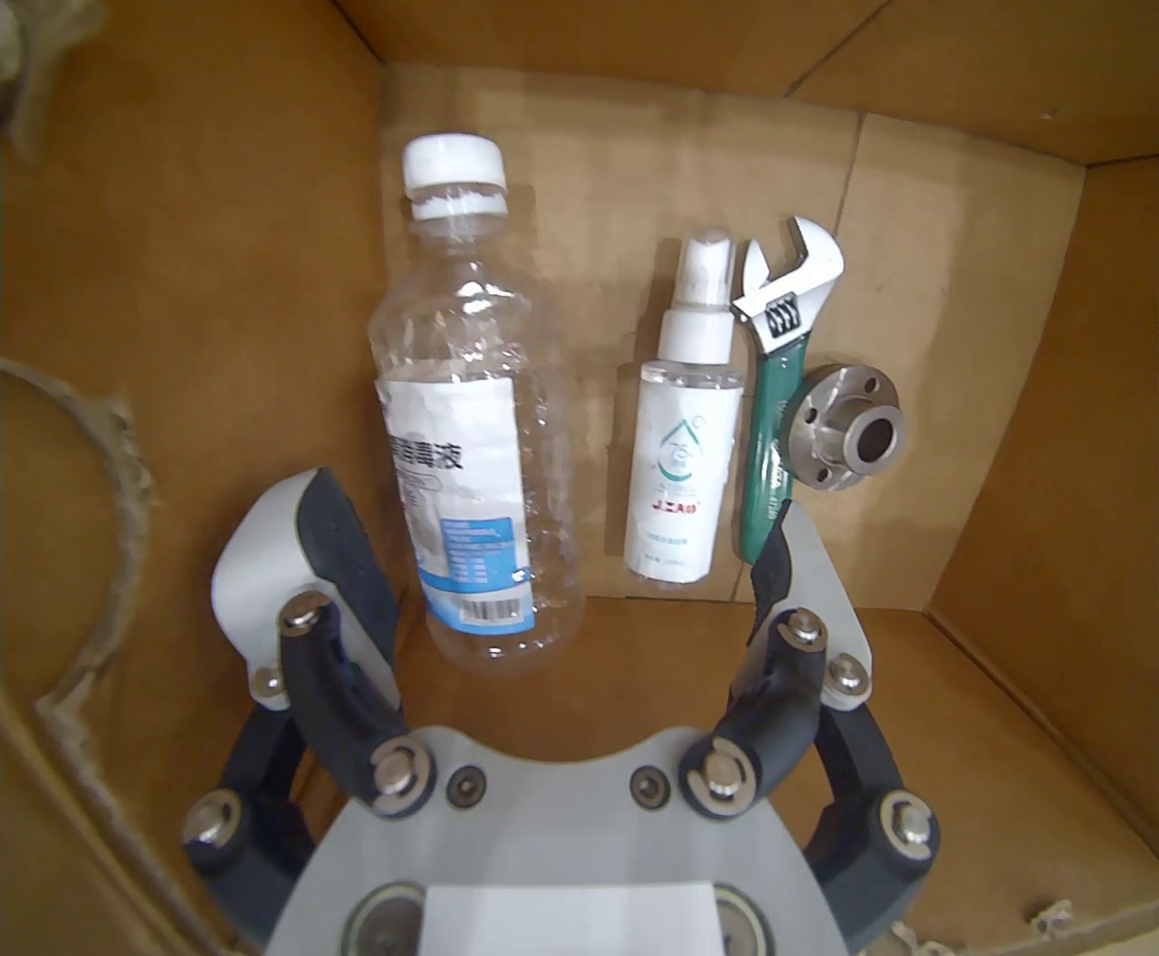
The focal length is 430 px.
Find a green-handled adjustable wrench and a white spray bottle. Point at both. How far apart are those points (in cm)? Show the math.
Green-handled adjustable wrench: at (782, 307), depth ≈ 17.1 cm
White spray bottle: at (690, 393), depth ≈ 16.5 cm
Difference in the image plane ≈ 5.4 cm
Depth difference = 17.1 - 16.5 = 0.6 cm
Total distance = √(difference in the image plane² + depth difference²) = √(5.4² + 0.6²) = 5.4 cm
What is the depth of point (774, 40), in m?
0.119
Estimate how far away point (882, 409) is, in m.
0.172
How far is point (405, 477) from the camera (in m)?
0.144
